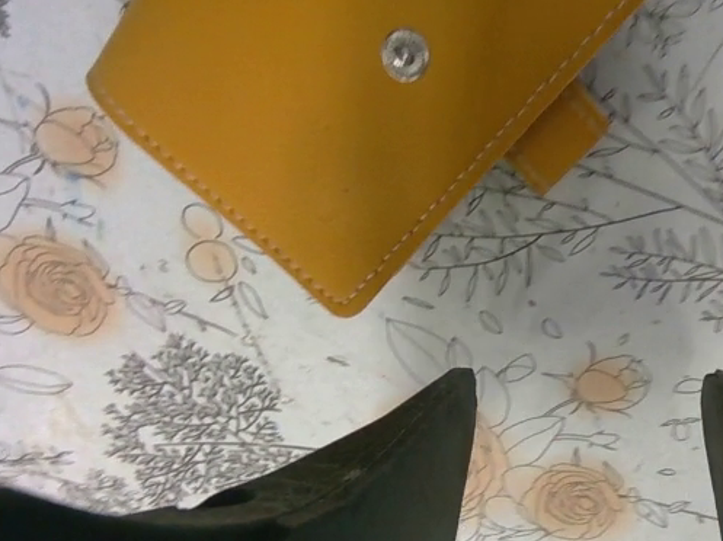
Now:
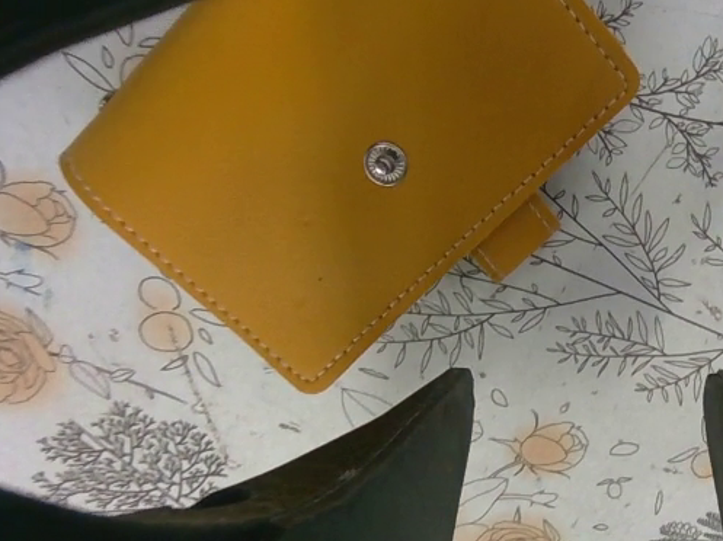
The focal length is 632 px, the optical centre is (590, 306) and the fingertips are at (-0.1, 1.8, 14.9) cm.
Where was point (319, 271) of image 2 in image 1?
[344, 181]
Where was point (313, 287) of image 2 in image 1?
[339, 199]
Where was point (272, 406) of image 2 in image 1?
[318, 338]
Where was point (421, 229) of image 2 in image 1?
[448, 129]
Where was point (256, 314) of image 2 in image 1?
[284, 232]
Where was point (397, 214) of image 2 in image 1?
[422, 113]
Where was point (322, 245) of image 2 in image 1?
[344, 151]
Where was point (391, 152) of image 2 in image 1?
[410, 41]
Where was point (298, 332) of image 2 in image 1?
[328, 250]
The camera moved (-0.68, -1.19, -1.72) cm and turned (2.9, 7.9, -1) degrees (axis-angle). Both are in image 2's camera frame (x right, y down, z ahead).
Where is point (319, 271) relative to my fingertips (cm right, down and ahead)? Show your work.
Same point in image 1: (344, 181)
Lens distortion: small
Corrected for the turn = (344, 181) rotated by (-2.9, -7.9, 1) degrees = (242, 202)
Parallax in x = 242 - 319 = -77 px
Pixels from centre = 242 - 590 = -348 px
Depth = (focal length * move right - pixels from centre * move ahead) / parallax = (632 * (-0.68) - (-348) * (-1.72)) / (-77) = (-429.76 - 598.56) / (-77) = -1028.32 / (-77) = 13.4 cm
Right of the camera = (x - centre x) * depth / focal length = (319 - 590) * 13.4 / 632 = -5.7 cm
Down from the camera = (y - centre y) * depth / focal length = (271 - 306) * 13.4 / 632 = -0.7 cm
From the fingertips = (right, down, depth) - fingertips = (-5.7, -0.7, 13.4) - (-0.1, 1.8, 14.9) = (-5.6, -2.5, -1.5) cm
Would the fingertips close on that exact spot? no
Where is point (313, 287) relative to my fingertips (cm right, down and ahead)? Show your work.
Same point in image 1: (339, 199)
Lens distortion: small
Corrected for the turn = (339, 199) rotated by (-2.9, -7.9, 1) degrees = (236, 220)
Parallax in x = 236 - 313 = -77 px
Pixels from centre = 236 - 590 = -354 px
Depth = (focal length * move right - pixels from centre * move ahead) / parallax = (632 * (-0.68) - (-354) * (-1.72)) / (-77) = (-429.76 - 608.88) / (-77) = -1038.64 / (-77) = 13.5 cm
Right of the camera = (x - centre x) * depth / focal length = (313 - 590) * 13.5 / 632 = -5.9 cm
Down from the camera = (y - centre y) * depth / focal length = (287 - 306) * 13.5 / 632 = -0.4 cm
From the fingertips = (right, down, depth) - fingertips = (-5.9, -0.4, 13.5) - (-0.1, 1.8, 14.9) = (-5.8, -2.2, -1.4) cm
Would the fingertips close on that exact spot? no
